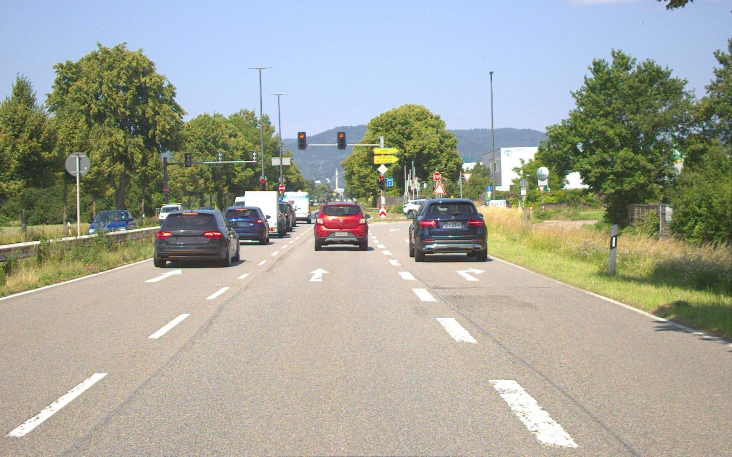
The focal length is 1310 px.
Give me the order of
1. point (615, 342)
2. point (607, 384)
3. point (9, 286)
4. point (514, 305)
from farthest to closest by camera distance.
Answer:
point (9, 286) > point (514, 305) > point (615, 342) > point (607, 384)

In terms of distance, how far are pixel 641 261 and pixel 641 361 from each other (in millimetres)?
16857

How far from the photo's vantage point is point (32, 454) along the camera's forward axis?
26.0 ft

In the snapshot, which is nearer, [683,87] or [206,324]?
[206,324]

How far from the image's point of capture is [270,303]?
19501 millimetres

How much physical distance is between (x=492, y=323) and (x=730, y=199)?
101ft

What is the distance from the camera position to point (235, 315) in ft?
57.1

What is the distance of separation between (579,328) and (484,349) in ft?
8.32

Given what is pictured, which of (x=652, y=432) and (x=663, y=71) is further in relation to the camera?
(x=663, y=71)

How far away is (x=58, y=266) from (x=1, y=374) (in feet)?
46.8

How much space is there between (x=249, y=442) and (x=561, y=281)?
56.9 feet

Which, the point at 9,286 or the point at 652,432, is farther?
the point at 9,286

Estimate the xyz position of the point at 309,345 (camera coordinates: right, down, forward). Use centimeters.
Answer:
(-57, 128, 1381)

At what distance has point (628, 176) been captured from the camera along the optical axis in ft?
217

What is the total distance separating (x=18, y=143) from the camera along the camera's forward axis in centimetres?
7534

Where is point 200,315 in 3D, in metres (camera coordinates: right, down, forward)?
(-2.16, 1.21, 17.32)

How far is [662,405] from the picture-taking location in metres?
9.81

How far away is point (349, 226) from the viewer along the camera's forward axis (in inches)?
1612

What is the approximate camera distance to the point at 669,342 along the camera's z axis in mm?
14119

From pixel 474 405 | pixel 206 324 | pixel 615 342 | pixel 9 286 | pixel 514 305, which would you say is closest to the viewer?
pixel 474 405

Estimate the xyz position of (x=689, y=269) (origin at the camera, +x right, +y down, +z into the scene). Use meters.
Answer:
(6.51, 0.91, 26.04)

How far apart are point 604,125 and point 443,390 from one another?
182ft

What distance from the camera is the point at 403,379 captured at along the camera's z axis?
11.3 m
